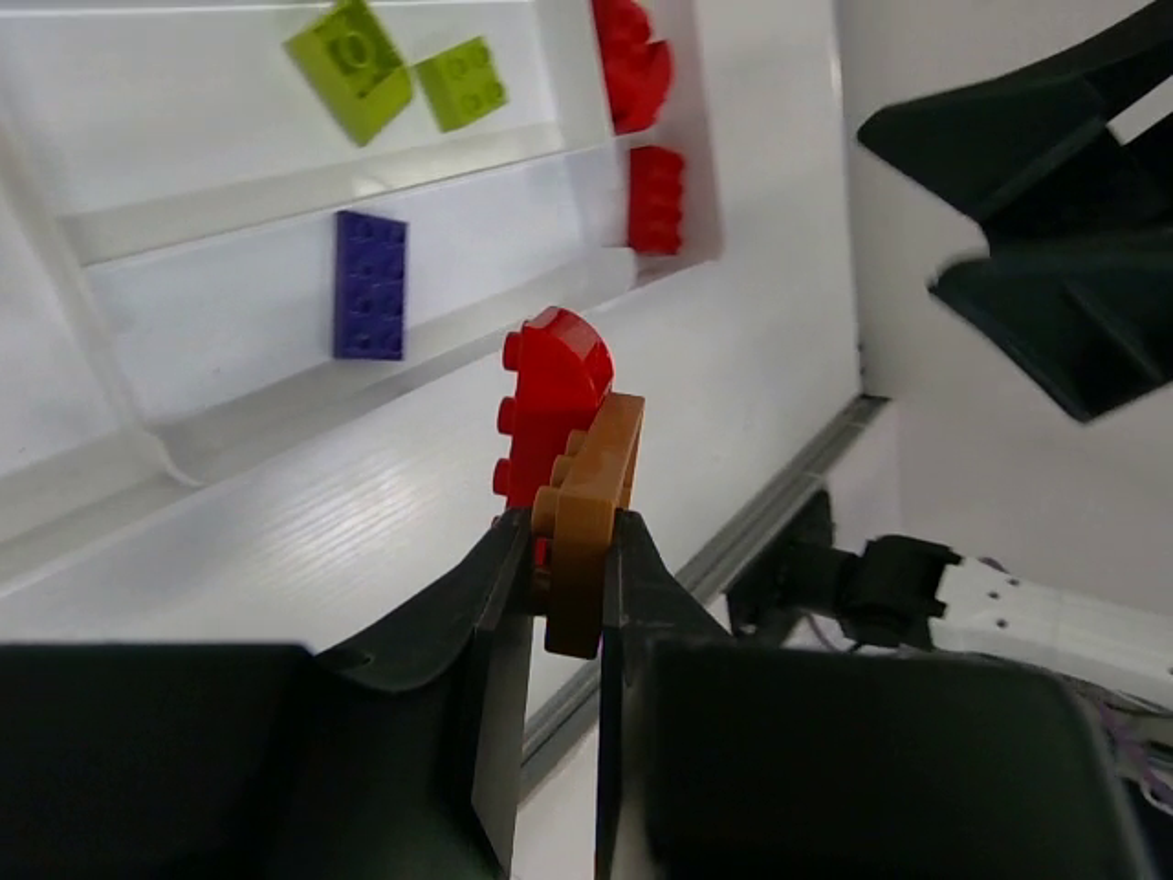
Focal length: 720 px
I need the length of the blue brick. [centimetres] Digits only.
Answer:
6.1
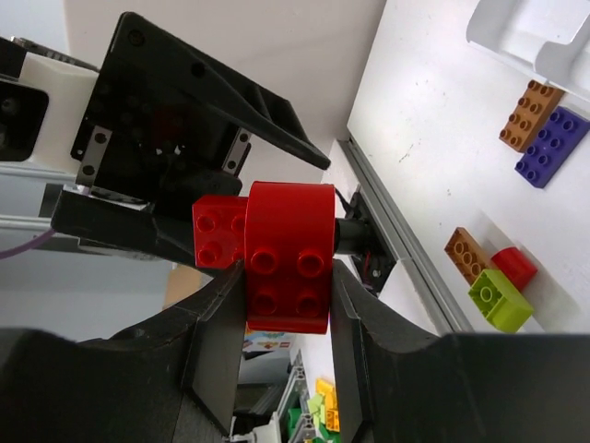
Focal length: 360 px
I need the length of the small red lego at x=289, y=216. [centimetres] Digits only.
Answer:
5.5
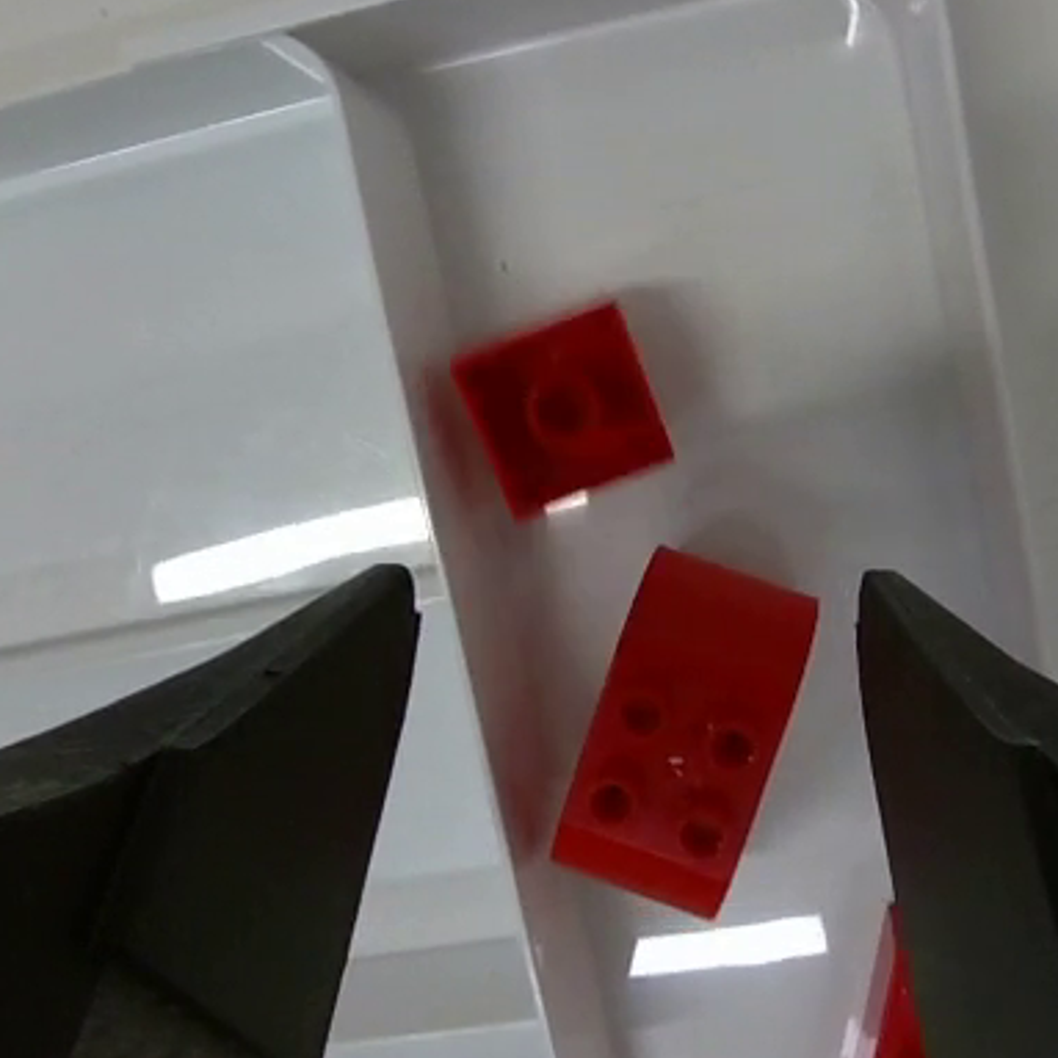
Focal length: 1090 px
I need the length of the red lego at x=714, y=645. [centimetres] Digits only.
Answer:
5.8
